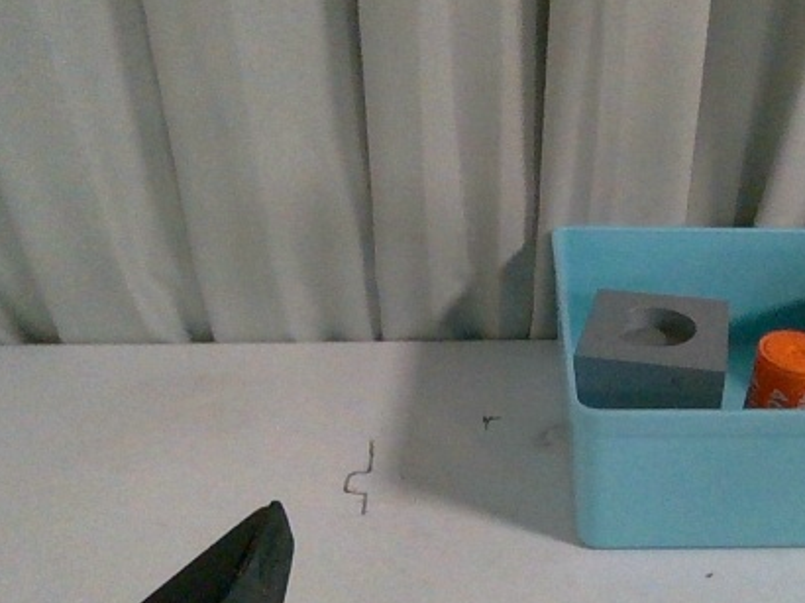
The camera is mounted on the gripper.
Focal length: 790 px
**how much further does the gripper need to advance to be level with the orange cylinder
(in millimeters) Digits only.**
315

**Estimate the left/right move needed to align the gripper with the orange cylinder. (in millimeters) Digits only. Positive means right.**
151

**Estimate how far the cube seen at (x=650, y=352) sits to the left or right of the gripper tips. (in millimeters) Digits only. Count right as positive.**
66

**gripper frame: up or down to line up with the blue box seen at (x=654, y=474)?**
down

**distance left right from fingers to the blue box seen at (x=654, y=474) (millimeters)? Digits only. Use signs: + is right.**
61

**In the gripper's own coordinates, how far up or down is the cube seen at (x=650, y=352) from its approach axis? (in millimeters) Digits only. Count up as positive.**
-160

